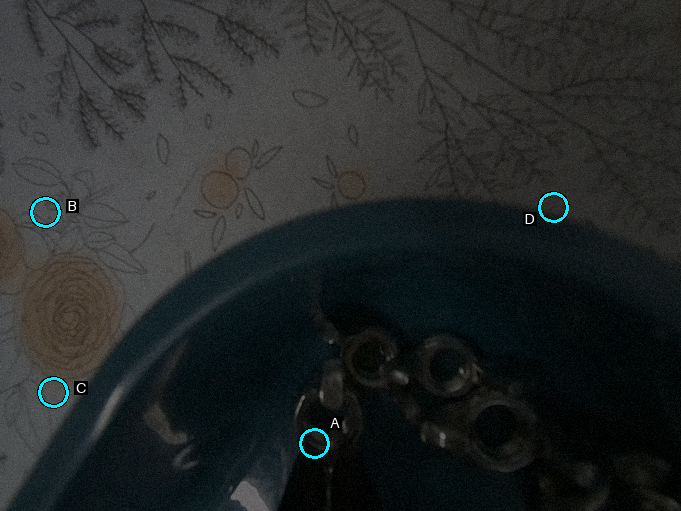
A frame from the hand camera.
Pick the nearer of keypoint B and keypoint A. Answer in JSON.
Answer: {"result": "keypoint A"}
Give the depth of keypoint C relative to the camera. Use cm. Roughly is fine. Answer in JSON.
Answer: {"result_cm": 12}
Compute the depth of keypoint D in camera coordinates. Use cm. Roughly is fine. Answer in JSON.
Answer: {"result_cm": 10}
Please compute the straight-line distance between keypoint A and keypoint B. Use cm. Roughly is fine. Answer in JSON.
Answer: {"result_cm": 12}
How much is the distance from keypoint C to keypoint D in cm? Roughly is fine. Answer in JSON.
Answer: {"result_cm": 16}
